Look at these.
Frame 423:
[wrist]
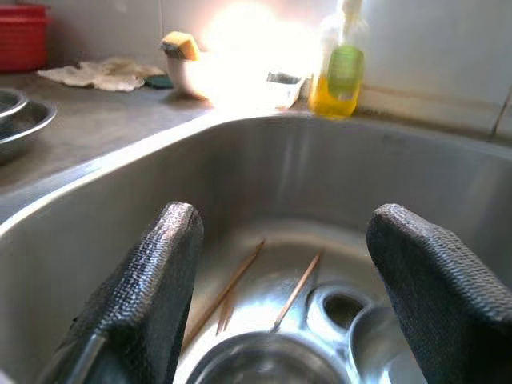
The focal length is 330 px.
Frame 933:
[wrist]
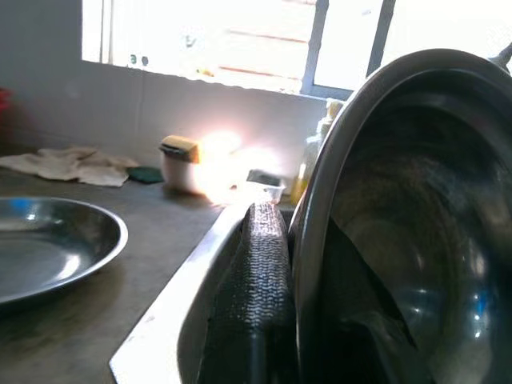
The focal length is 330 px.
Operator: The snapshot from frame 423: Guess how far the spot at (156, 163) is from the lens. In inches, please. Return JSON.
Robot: {"result_in": 12.6}
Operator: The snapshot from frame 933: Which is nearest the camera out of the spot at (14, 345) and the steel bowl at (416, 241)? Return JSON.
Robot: {"result": "steel bowl at (416, 241)"}
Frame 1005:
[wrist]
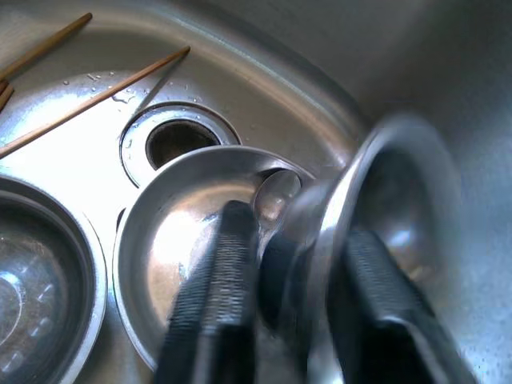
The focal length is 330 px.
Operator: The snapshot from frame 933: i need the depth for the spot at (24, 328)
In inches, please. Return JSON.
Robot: {"result_in": 8.1}
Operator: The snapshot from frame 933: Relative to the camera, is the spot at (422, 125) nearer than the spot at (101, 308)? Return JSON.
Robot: {"result": true}
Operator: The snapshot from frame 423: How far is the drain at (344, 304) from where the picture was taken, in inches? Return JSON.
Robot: {"result_in": 16.8}
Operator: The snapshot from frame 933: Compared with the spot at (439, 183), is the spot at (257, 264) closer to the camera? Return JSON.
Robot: {"result": true}
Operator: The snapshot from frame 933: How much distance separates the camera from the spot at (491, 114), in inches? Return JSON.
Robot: {"result_in": 4.8}
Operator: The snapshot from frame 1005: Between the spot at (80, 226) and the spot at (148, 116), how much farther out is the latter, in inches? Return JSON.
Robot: {"result_in": 3.9}
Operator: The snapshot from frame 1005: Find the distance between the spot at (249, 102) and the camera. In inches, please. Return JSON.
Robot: {"result_in": 12.6}
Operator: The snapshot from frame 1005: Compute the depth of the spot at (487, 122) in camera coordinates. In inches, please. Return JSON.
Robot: {"result_in": 8.2}
